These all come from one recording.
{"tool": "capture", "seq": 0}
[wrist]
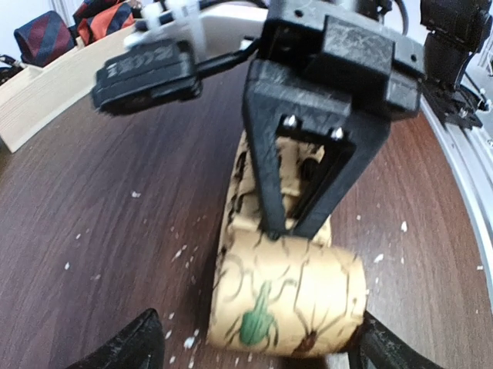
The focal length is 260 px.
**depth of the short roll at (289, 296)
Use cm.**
7.9

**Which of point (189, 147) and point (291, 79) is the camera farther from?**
point (189, 147)

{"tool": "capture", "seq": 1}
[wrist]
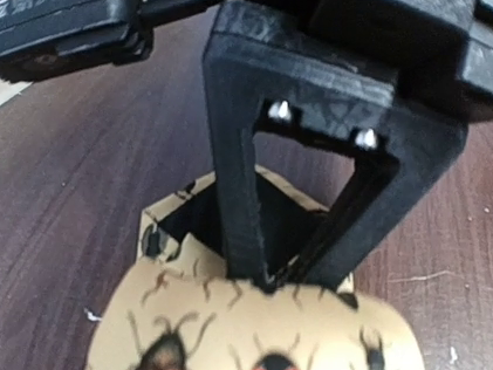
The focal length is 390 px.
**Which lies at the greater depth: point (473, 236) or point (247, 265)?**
point (473, 236)

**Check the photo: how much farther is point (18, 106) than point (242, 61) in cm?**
15.2

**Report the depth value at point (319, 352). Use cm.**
6.7

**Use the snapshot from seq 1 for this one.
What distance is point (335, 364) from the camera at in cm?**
6.5

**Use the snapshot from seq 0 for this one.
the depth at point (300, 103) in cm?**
9.7

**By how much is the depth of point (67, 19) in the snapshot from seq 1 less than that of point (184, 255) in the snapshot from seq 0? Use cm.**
4.8

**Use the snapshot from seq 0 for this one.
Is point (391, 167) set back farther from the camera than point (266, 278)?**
yes

